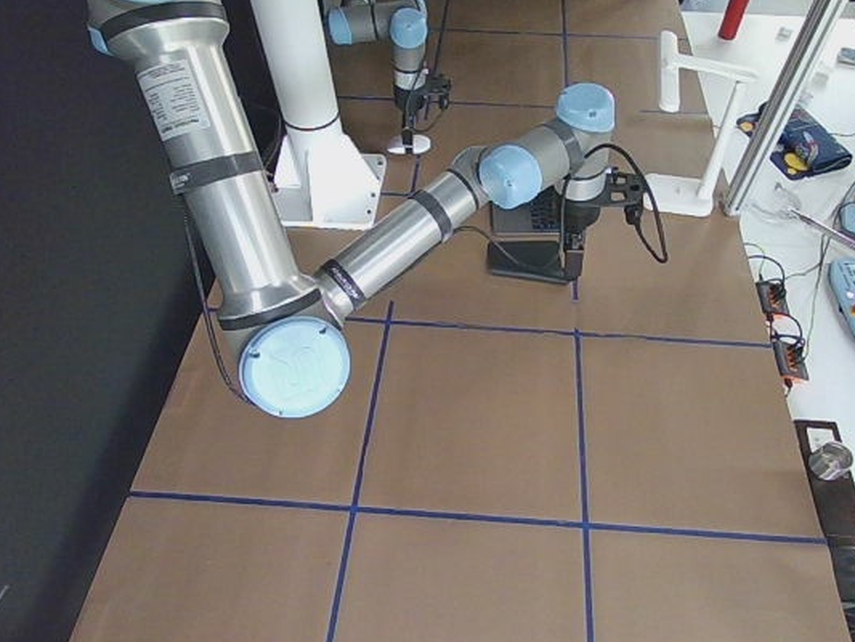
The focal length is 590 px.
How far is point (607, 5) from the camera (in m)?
2.056
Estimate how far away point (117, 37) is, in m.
0.539
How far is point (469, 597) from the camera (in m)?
0.939
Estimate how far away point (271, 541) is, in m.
0.991
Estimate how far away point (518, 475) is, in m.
1.058
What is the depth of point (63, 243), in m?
0.941
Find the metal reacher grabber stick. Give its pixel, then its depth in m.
(783, 203), 1.618 m
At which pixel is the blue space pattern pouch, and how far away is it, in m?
(804, 148), 1.715 m
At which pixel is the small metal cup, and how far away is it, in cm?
(831, 459), 108.2 cm
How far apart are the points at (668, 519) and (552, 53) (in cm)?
148.6
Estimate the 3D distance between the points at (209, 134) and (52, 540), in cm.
81.1
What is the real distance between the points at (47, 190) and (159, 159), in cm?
44.4
